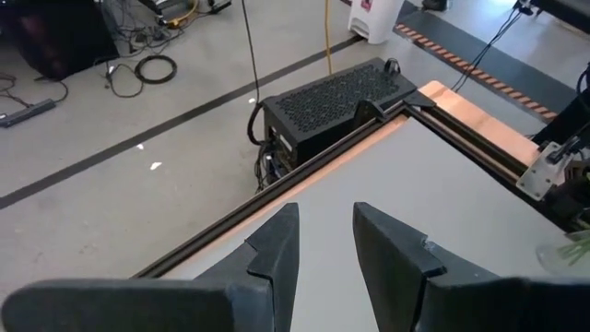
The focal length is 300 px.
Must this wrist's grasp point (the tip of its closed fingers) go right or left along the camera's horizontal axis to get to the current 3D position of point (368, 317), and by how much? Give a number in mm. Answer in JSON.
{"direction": "right", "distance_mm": 96}

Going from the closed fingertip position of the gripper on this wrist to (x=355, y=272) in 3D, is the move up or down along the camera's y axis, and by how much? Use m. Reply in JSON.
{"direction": "down", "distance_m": 0.149}

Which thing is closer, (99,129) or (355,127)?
(355,127)

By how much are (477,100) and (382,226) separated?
7.730ft

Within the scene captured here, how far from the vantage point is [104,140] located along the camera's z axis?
1.642 metres

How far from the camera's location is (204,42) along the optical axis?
2.237 metres

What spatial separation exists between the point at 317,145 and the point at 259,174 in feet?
1.041

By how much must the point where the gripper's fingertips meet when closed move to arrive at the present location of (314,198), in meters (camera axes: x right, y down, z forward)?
(0.022, 0.037, 0.452)

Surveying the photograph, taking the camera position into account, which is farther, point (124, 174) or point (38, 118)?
point (38, 118)

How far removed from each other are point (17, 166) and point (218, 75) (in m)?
1.206

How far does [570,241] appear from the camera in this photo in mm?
536

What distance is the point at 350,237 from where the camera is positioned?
1.710ft

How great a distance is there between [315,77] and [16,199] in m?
1.787

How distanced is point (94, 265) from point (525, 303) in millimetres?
1562

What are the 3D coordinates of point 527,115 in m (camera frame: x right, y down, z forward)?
(1.546, -0.358, 1.986)

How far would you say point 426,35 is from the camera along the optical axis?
2500 mm

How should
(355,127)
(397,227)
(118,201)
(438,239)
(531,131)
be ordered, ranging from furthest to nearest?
1. (531,131)
2. (118,201)
3. (355,127)
4. (438,239)
5. (397,227)

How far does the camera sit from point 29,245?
4.219 feet

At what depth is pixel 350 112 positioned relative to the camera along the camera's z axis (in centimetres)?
109.7

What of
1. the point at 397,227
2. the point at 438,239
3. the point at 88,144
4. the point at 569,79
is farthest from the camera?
the point at 569,79

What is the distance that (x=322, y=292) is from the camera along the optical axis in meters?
0.464

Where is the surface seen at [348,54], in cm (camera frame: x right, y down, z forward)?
(38.3, -86.6, 226.2)

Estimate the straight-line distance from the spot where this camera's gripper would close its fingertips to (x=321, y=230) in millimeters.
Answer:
427

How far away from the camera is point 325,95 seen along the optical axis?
114.4 cm

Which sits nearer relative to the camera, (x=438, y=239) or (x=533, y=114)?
(x=438, y=239)

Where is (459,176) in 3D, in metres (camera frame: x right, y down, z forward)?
(0.332, 0.016, 0.609)

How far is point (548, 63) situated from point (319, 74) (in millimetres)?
1877
